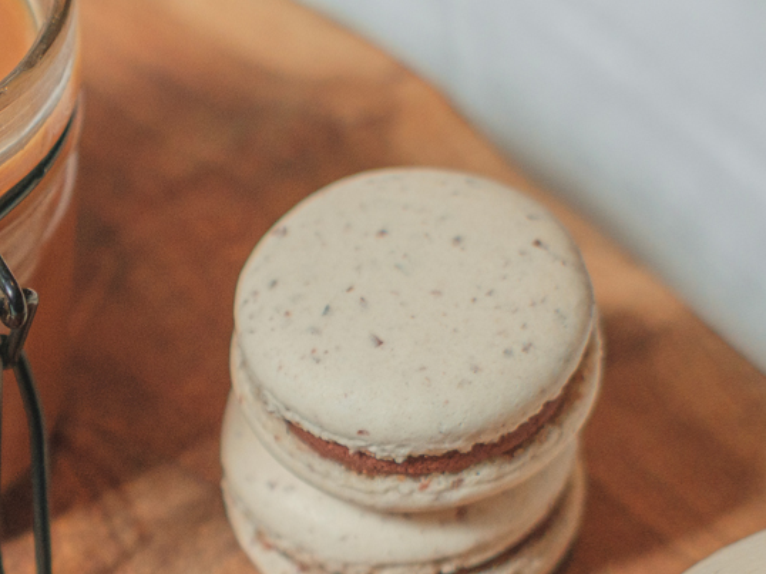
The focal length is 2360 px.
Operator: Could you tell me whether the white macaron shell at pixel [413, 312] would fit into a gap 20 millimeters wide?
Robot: no
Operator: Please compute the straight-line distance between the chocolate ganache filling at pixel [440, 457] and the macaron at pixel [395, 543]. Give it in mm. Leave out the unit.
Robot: 18
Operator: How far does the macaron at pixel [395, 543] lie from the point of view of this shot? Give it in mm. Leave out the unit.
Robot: 306
